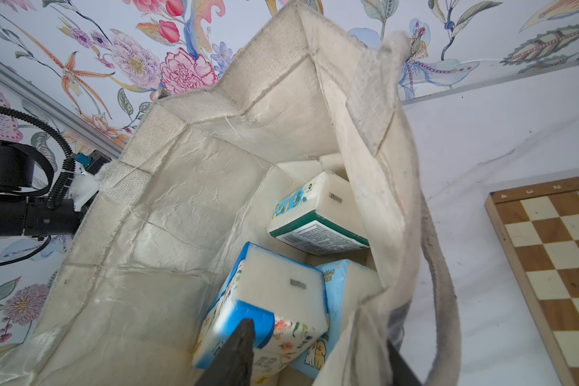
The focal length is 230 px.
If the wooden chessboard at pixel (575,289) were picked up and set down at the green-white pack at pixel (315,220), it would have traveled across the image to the left.
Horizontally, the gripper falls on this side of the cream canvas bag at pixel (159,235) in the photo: right
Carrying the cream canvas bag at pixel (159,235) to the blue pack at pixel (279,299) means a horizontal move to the right in the frame.
